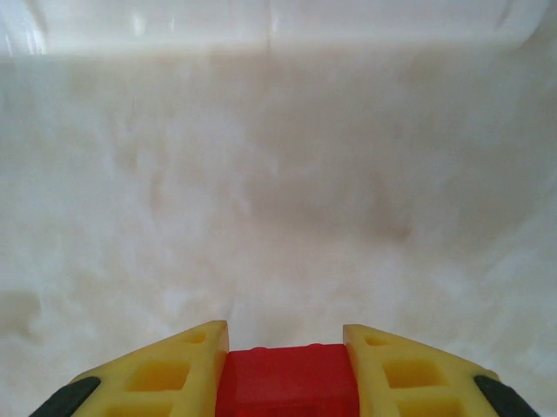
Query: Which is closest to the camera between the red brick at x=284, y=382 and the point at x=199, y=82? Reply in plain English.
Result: The red brick at x=284, y=382 is closest.
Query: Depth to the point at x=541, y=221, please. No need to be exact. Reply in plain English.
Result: 18 centimetres from the camera.
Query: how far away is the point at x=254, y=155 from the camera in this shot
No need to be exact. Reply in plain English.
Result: 19 centimetres or so.
